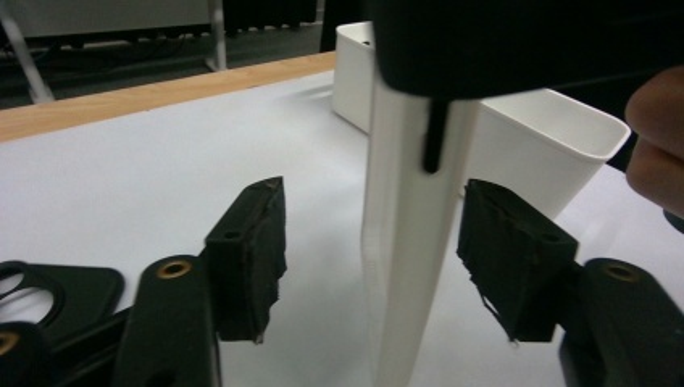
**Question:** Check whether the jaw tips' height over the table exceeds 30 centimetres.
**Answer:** No.

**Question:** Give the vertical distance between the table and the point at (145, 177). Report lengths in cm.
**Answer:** 0.0

